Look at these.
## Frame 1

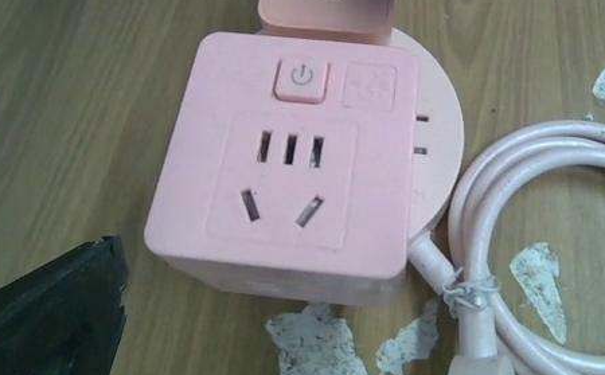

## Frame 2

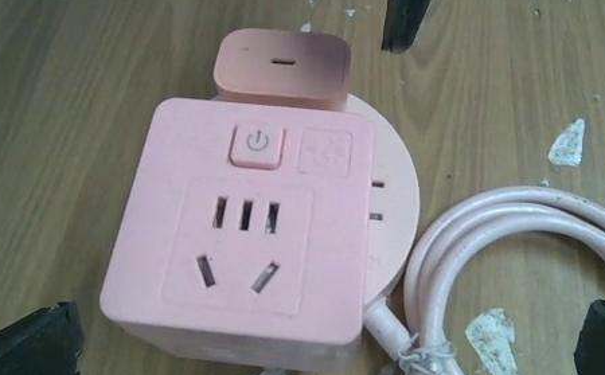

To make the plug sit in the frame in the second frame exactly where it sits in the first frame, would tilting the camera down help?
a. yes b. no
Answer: a
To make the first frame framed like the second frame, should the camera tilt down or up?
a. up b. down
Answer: a
